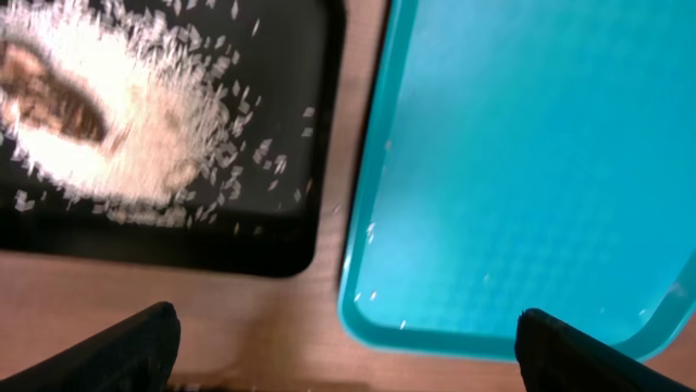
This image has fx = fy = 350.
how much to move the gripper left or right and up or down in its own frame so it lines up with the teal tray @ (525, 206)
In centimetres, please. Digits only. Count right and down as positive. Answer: +13.4, +5.1
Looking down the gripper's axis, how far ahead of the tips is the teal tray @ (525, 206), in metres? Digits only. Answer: 0.165
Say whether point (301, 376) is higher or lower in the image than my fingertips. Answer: lower
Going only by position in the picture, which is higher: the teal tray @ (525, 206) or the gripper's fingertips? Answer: the teal tray @ (525, 206)
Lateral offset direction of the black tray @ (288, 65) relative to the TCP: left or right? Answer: left
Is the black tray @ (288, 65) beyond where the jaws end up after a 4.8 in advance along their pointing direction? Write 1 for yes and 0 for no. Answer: 1
